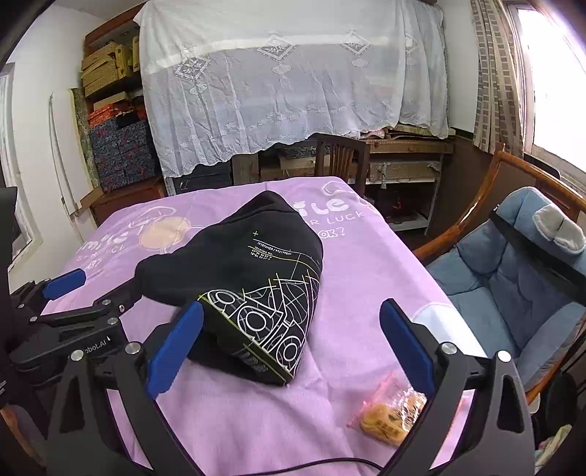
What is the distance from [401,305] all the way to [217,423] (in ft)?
0.933

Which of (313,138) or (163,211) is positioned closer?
(163,211)

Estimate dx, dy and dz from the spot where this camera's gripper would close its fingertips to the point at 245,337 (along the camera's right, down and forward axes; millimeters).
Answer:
(-45, 57, 66)

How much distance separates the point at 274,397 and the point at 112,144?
5.629 feet

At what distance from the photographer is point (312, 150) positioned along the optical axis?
49.14 inches

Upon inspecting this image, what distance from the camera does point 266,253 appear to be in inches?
10.49

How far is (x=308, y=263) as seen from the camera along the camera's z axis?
0.279m

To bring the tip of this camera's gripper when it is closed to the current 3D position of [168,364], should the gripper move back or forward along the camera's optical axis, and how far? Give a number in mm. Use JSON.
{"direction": "back", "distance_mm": 61}

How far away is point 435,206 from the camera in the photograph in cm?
147.6

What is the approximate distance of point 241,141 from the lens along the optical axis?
3.664ft

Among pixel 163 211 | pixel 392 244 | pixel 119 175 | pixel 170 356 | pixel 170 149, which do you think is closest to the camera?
pixel 170 356

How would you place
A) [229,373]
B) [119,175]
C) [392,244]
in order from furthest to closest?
[119,175] > [392,244] > [229,373]

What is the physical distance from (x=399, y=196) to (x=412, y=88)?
2.661 feet

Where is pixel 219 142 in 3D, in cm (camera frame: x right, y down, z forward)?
(-39.1, -52.0, 109.1)

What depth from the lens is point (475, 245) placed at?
1.657ft

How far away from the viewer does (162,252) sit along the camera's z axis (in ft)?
1.456

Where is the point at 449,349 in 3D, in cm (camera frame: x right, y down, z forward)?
(6.2, 4.4, 6.4)

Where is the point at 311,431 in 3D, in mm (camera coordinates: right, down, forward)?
(19, 195, 164)

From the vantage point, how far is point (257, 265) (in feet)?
0.828

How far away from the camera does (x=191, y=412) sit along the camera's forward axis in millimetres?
173

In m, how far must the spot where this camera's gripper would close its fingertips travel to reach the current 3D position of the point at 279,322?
0.101

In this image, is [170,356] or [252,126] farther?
[252,126]

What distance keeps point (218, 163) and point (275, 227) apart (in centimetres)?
115.2

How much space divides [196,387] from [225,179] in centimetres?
128.8

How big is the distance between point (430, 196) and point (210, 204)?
1592 millimetres

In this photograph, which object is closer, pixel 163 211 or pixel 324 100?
pixel 163 211

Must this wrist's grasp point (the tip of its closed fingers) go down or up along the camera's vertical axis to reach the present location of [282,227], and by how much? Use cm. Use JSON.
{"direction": "up", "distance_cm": 5.1}
